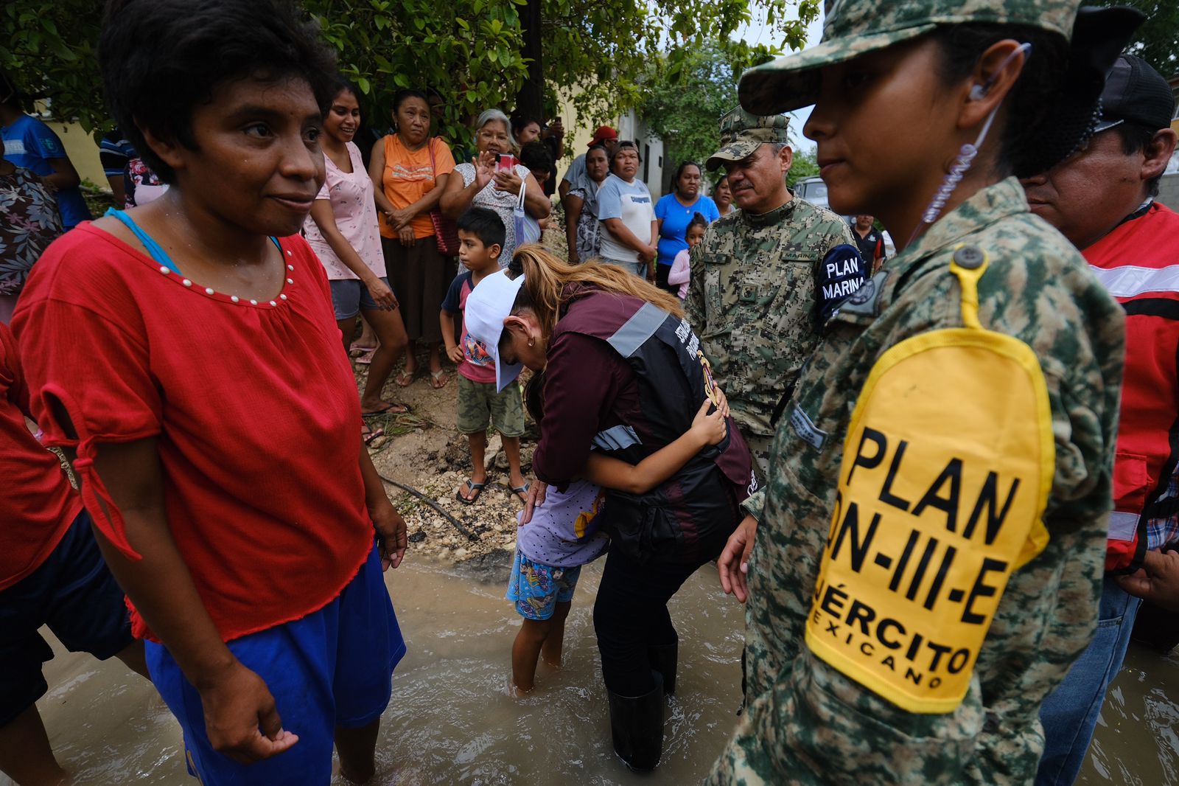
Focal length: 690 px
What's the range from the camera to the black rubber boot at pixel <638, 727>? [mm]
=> 1548 mm.
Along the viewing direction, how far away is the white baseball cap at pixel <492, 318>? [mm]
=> 1476 mm.
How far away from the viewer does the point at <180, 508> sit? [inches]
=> 38.1 in.
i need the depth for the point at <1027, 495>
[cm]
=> 64.0 cm.
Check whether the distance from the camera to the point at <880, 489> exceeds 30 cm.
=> Yes.
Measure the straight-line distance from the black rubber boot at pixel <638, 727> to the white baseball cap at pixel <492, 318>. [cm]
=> 96.0 cm.
